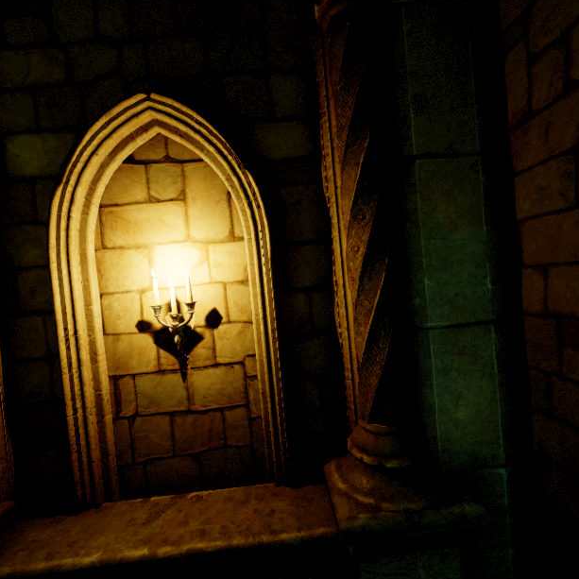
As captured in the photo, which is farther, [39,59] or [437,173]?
[39,59]

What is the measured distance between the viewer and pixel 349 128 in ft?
8.63

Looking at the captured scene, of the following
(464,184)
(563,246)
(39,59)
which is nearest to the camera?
(563,246)

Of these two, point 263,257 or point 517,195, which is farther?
point 263,257

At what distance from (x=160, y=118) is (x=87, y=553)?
393 cm

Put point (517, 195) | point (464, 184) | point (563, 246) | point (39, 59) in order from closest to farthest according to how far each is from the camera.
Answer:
point (563, 246), point (517, 195), point (464, 184), point (39, 59)

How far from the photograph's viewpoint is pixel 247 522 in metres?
2.61

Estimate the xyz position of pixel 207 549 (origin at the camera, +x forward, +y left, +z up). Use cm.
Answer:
(239, 66, -207)

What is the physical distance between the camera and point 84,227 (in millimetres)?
3037

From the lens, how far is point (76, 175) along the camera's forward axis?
2919 mm

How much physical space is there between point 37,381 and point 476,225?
4268mm

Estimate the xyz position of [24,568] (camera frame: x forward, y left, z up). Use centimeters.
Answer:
(234, 209, -219)

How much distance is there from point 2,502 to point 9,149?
3370mm

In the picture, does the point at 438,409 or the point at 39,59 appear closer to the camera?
the point at 438,409

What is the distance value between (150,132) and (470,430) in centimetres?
407

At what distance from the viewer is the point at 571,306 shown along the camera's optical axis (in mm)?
1984

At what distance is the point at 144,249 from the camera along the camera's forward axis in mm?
3159

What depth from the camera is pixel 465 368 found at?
2.53m

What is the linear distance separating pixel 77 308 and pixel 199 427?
5.65 feet

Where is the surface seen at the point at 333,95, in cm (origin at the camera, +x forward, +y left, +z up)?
(285, -41, 182)

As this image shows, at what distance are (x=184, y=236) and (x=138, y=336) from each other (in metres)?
1.16

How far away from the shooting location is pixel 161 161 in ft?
10.3

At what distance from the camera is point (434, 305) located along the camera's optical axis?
2508 mm
